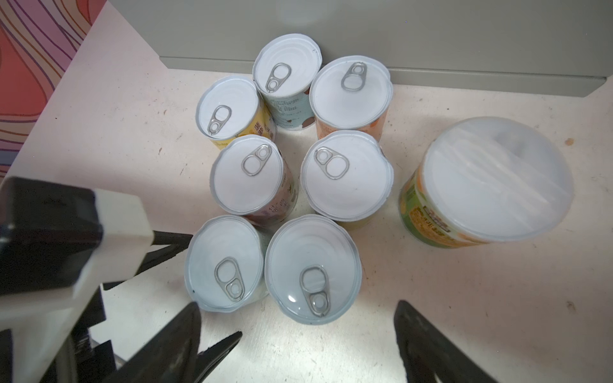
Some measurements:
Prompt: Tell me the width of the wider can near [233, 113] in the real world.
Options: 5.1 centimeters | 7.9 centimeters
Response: 7.9 centimeters

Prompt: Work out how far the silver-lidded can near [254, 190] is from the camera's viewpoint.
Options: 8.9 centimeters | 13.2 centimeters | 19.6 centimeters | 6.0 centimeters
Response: 19.6 centimeters

